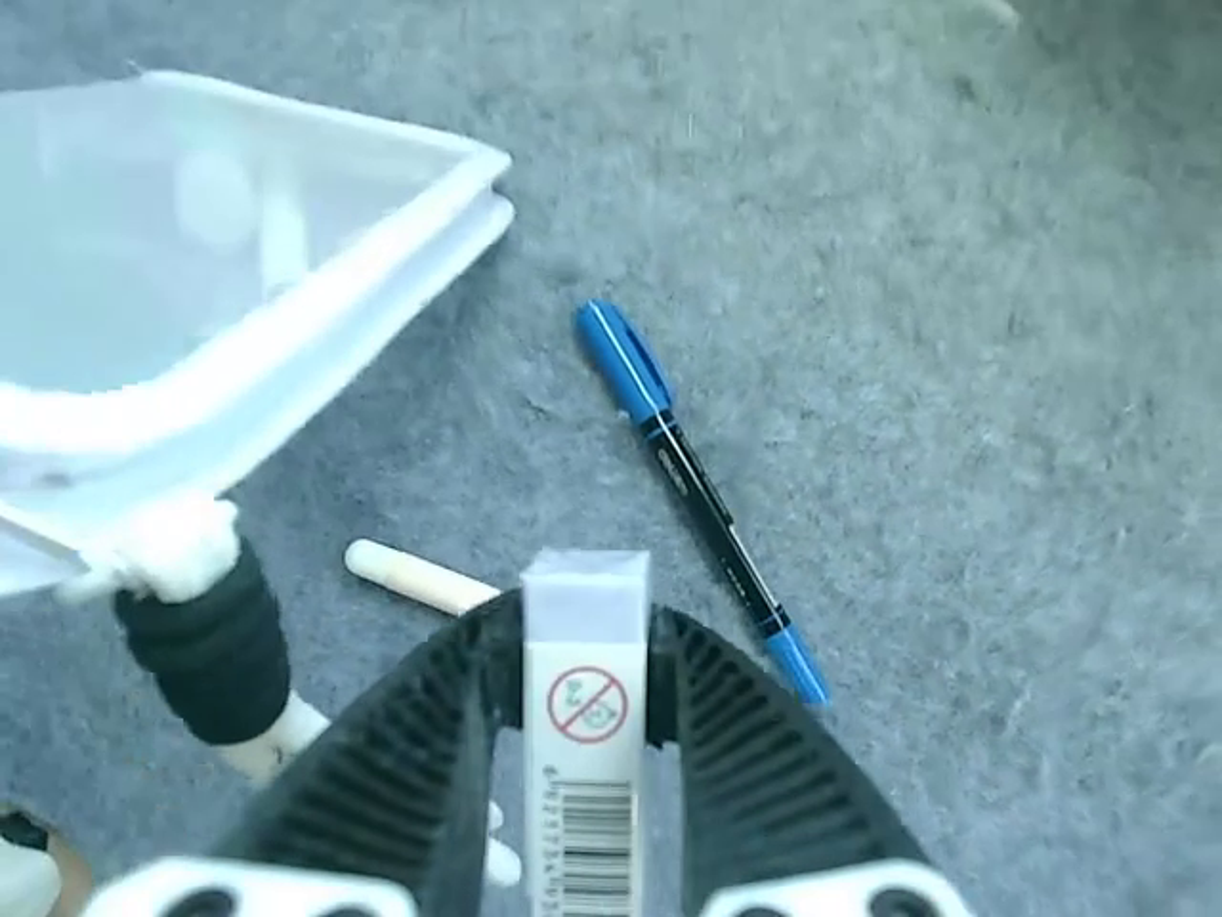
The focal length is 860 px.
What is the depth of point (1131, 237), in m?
0.268
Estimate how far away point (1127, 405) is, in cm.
26.4
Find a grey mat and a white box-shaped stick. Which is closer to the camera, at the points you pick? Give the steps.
Grey mat: pixel (955, 287), depth ≈ 26.9 cm
White box-shaped stick: pixel (587, 717), depth ≈ 11.6 cm
Depths: 11.6 < 26.9
Closer to the camera: white box-shaped stick
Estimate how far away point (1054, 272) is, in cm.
26.8
